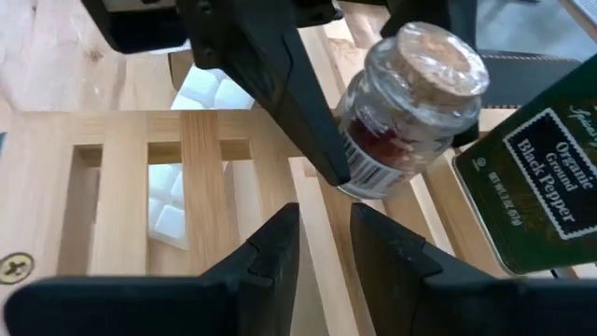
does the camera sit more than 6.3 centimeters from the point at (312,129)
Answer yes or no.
Yes

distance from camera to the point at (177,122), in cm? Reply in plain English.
12.3 centimeters or so.

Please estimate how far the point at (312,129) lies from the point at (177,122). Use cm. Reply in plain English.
About 5.9 centimeters.

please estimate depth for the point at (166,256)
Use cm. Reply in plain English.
About 25.1 centimeters.

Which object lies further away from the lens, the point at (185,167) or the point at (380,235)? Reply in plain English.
The point at (185,167) is more distant.

